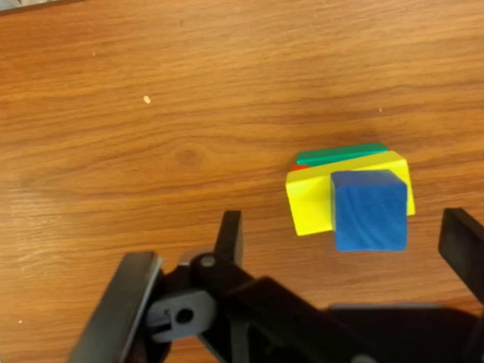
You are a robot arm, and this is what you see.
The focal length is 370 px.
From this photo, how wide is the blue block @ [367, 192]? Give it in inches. Approximately 1.3 in
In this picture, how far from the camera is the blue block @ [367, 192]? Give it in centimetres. Approximately 16.7 cm
